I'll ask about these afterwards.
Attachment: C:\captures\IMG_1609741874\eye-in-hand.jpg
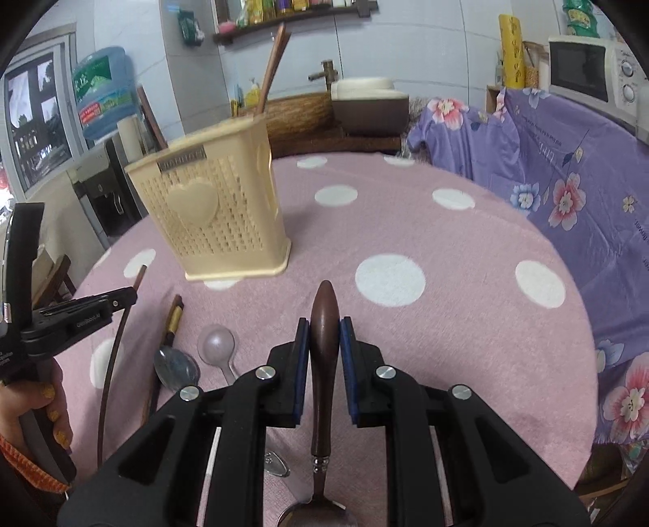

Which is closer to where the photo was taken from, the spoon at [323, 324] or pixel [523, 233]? spoon at [323, 324]
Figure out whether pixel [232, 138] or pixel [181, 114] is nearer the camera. pixel [232, 138]
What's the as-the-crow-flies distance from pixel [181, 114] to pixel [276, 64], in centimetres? 86.5
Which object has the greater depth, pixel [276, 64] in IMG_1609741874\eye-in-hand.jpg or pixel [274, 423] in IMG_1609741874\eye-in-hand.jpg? pixel [276, 64] in IMG_1609741874\eye-in-hand.jpg
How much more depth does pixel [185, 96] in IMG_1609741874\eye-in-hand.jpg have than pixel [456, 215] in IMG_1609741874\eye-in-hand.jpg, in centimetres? 43.6
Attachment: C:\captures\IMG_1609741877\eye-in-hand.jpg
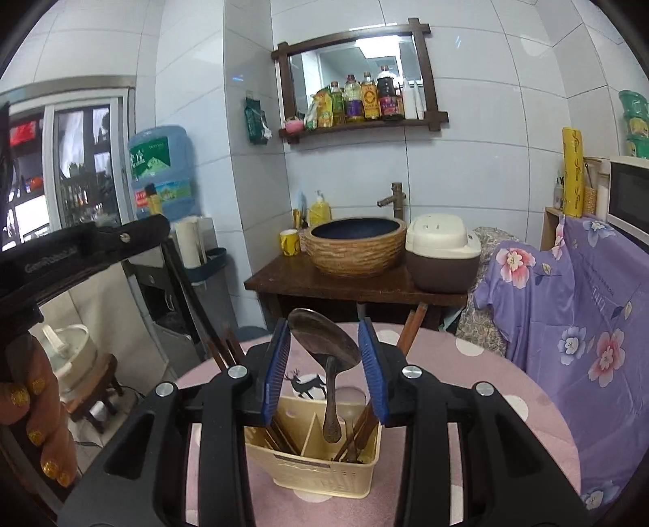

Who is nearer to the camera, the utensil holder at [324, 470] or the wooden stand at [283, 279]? utensil holder
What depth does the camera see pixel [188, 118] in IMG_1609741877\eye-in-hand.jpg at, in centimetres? 82.3
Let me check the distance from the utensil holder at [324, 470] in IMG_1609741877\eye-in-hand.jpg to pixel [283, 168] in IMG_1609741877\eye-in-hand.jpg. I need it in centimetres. 121.7
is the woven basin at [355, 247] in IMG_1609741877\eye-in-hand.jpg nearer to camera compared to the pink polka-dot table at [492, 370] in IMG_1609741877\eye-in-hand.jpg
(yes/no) no
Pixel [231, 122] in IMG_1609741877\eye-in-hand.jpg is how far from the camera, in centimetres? 79.7
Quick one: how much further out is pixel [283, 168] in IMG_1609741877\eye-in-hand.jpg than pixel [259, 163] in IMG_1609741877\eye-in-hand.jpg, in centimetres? 17.8
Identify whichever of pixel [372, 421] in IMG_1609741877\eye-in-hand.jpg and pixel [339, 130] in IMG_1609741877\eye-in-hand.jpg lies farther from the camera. pixel [339, 130] in IMG_1609741877\eye-in-hand.jpg
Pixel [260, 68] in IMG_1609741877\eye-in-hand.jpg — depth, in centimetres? 89.3
